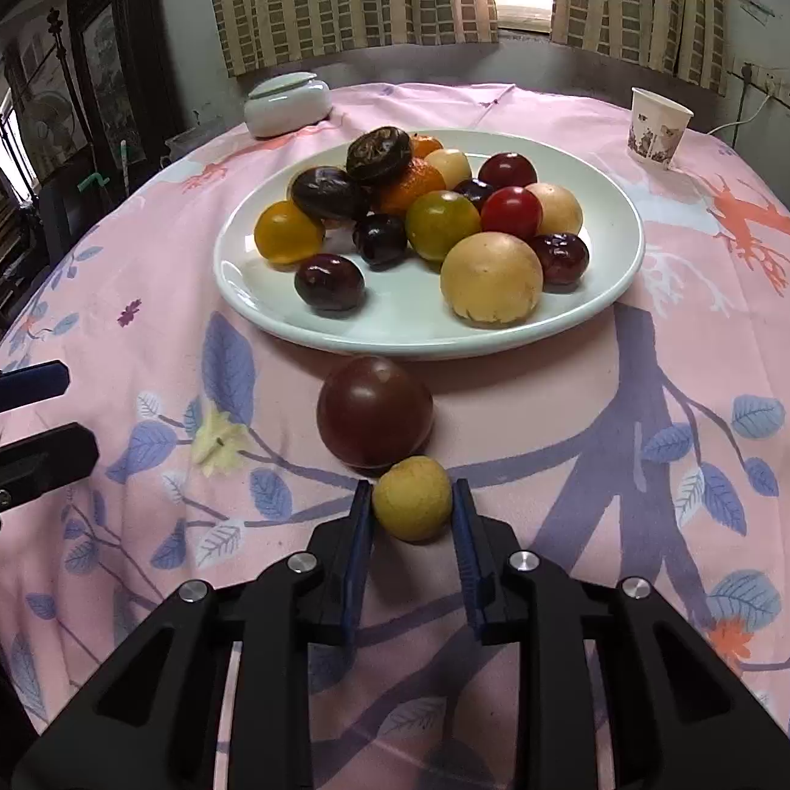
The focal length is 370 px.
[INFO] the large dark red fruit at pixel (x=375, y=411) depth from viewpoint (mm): 117
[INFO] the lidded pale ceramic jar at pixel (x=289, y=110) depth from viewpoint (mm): 393
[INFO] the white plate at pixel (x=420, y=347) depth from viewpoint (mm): 126
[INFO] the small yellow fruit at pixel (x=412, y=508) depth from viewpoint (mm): 110
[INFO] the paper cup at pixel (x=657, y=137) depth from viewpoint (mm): 255
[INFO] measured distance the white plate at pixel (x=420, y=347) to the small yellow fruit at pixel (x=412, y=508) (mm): 53
